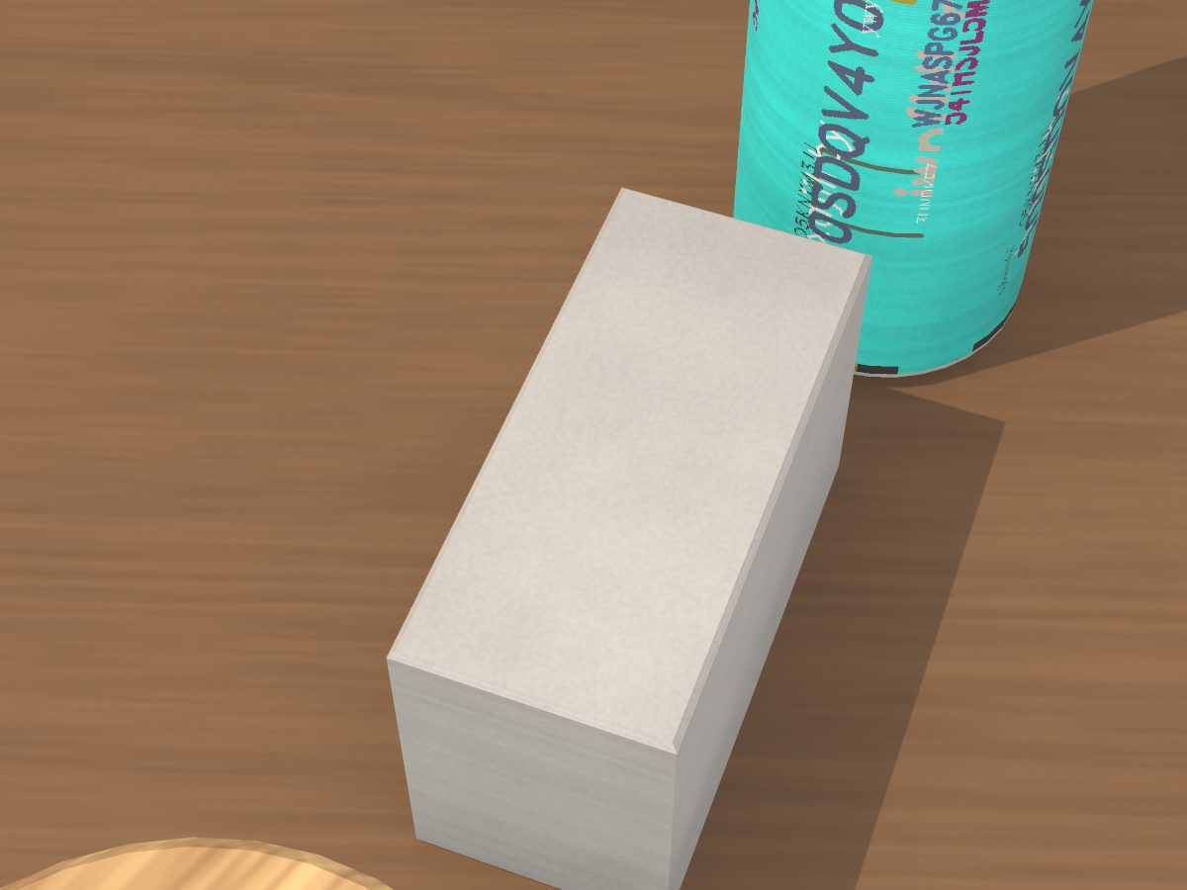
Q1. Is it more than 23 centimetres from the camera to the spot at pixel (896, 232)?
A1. Yep.

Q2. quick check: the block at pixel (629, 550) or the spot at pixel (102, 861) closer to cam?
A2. The spot at pixel (102, 861).

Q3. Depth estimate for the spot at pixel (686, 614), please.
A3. Roughly 27.4 centimetres.

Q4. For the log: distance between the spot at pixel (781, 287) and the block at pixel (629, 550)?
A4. Roughly 5.2 centimetres.

